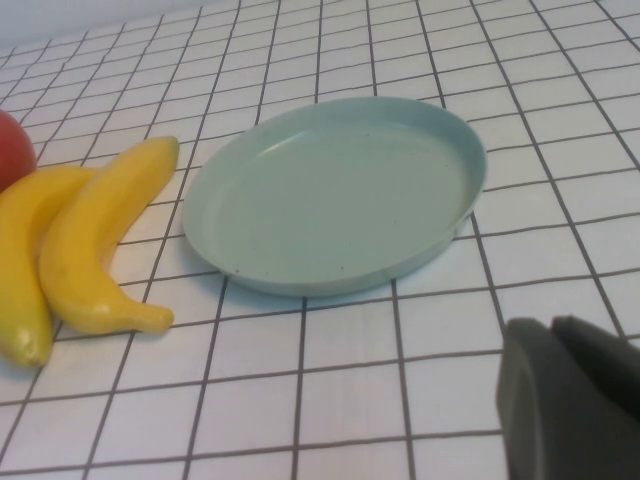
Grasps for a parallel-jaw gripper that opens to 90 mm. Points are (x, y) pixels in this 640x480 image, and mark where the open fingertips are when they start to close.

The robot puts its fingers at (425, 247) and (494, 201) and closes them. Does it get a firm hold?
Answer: No

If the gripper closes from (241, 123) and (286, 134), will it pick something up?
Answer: No

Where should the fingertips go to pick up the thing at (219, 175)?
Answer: [[419, 213], [506, 235]]

